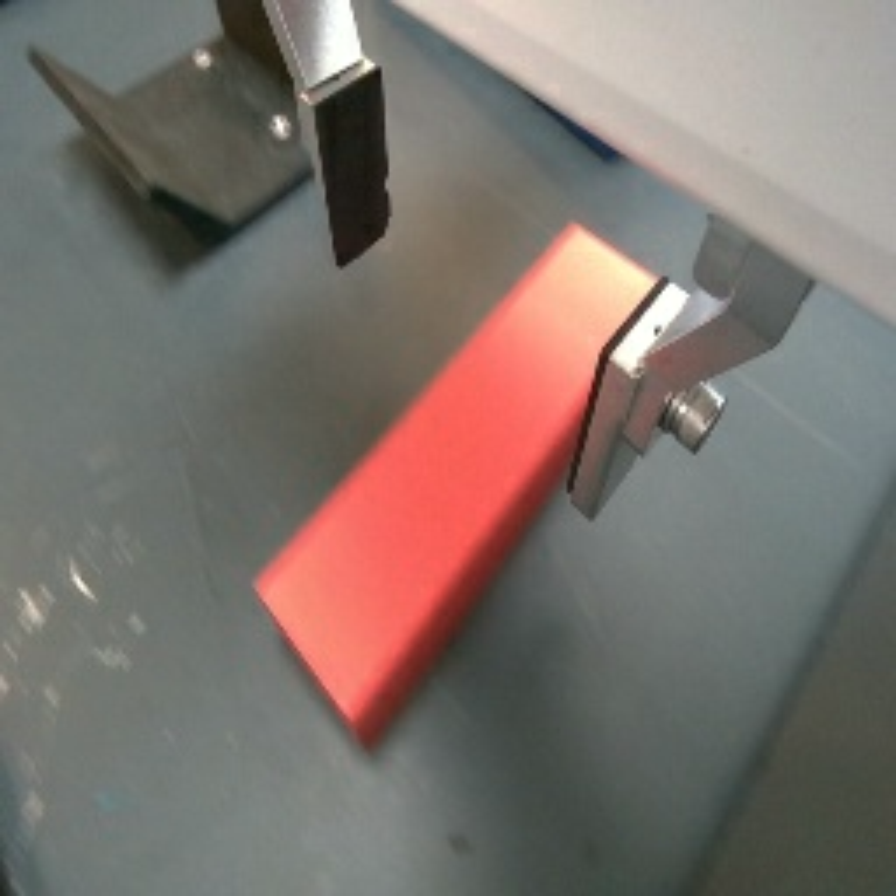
[request] Sanity check: how long is the red bar really? (Unit: millimeters)
[reply] 149 millimetres
